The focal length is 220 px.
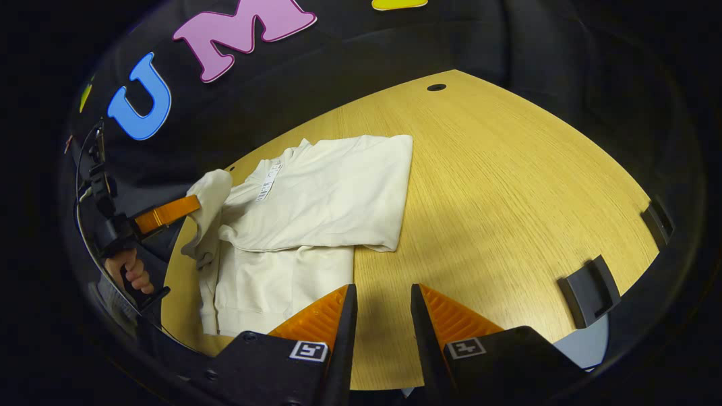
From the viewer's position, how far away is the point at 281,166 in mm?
526

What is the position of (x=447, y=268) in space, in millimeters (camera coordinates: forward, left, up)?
(194, -84, -75)

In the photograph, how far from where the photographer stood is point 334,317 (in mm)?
109

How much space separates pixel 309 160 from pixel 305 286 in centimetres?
33.4

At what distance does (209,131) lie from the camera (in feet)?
1.850

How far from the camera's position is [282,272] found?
281 mm

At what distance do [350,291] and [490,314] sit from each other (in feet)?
0.413

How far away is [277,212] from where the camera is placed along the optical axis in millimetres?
370

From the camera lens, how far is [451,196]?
0.817ft

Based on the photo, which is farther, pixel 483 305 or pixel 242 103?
pixel 242 103

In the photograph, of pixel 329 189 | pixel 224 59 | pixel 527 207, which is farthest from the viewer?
pixel 224 59

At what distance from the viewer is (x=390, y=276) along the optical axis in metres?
0.218

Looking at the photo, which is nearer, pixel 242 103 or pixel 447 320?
pixel 447 320

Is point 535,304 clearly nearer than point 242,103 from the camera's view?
Yes

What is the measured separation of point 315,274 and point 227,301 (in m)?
0.198

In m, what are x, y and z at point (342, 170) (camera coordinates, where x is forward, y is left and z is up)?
(0.350, 0.031, 0.060)

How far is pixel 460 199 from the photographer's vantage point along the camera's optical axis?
23.9 centimetres

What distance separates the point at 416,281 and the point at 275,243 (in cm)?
21.5

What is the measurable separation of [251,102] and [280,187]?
389mm

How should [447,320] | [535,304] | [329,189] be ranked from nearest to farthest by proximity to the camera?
[447,320], [535,304], [329,189]

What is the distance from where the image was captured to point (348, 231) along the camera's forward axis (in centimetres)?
24.6

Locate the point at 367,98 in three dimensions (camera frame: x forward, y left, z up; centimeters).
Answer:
(62.1, -1.5, 37.7)

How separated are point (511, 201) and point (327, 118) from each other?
1.953 feet
